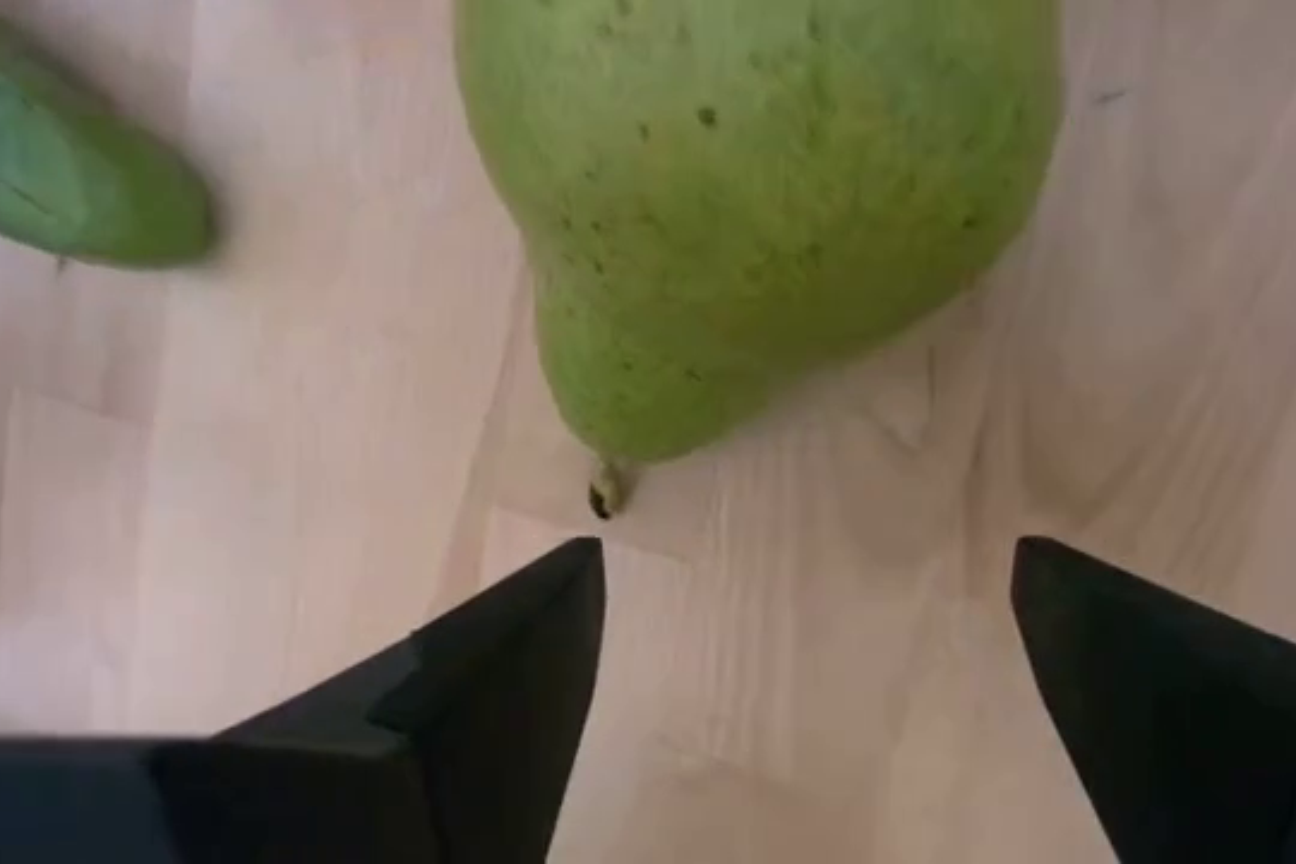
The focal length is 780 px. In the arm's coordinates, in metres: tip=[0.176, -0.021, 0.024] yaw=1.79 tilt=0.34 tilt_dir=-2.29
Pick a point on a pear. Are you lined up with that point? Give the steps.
Pear: at (754, 205)
Where the gripper would land: (831, 524)
Gap right in the picture ≈ -0.003 m
Gap up in the picture ≈ 0.046 m
Picture right, in the arm's axes = (cos(yaw), sin(yaw)) = (cos(1.79), sin(1.79)) = (-0.217, 0.976)
Picture up, in the arm's axes = (-sin(yaw), cos(yaw)) = (-0.976, -0.217)
Move = gap right × picture right + gap up × picture up = -0.003 × (-0.217, 0.976) + 0.046 × (-0.976, -0.217) = (-0.044, -0.013) m
Target = tip + move = (0.176, -0.021) + (-0.044, -0.013) = (0.132, -0.034) m
Distance to move = √((-0.044)² + (-0.013)²) = 0.046 m
Lined up (within 0.02 m)? 0.046 ≥ 0.02, so no
